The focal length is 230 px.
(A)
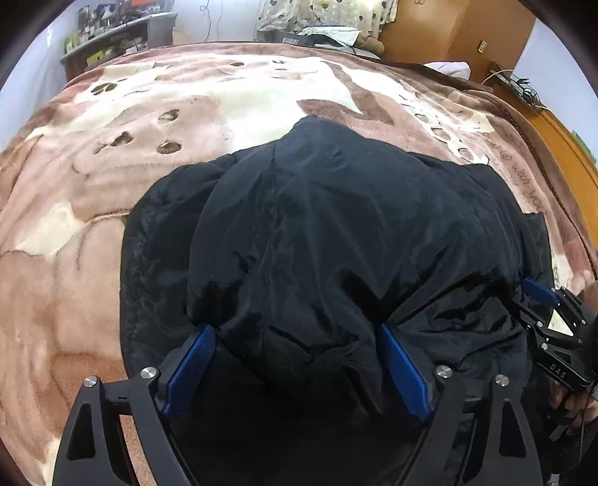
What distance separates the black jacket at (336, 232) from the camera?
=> Approx. 0.100 meters
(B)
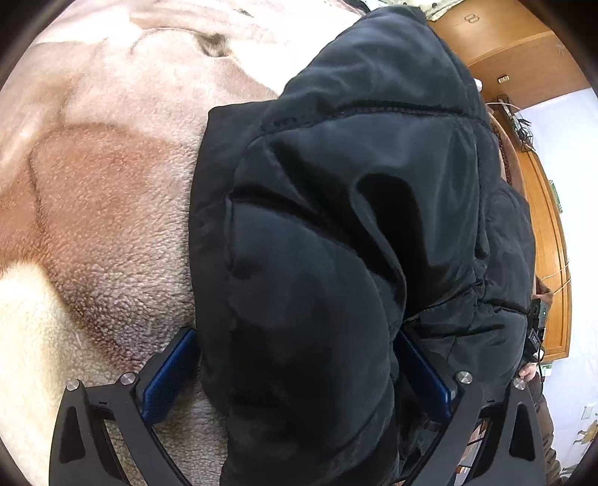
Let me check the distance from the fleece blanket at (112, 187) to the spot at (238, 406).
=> Approx. 0.101 meters
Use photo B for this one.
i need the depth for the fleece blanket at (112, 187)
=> Approx. 0.071 meters
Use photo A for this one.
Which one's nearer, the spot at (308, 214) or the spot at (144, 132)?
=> The spot at (308, 214)
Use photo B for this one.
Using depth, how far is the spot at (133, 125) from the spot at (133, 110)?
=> Approx. 0.011 meters
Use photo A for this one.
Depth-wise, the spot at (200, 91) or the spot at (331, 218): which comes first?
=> The spot at (331, 218)
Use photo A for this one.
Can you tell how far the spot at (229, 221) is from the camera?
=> Approx. 0.106 meters
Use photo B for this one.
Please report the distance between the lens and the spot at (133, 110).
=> Approx. 0.077 meters
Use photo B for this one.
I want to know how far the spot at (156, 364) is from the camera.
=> Approx. 0.064 meters
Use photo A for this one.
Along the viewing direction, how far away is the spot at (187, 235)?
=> Approx. 0.118 meters
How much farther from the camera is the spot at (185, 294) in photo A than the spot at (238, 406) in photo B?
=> 0.041 meters
